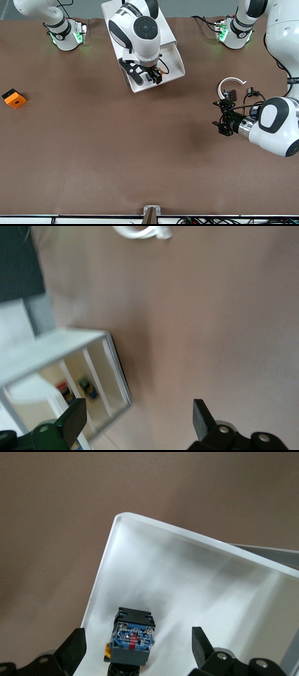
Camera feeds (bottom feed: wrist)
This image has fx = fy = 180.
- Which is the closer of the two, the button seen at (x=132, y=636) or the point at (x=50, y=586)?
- the button seen at (x=132, y=636)
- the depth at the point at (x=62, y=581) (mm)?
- 371 millimeters
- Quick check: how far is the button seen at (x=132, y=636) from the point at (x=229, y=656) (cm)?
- 7.7 centimeters
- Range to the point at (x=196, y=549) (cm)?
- 16.5 centimeters
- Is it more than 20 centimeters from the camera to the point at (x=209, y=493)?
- yes
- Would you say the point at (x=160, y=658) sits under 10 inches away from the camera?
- yes
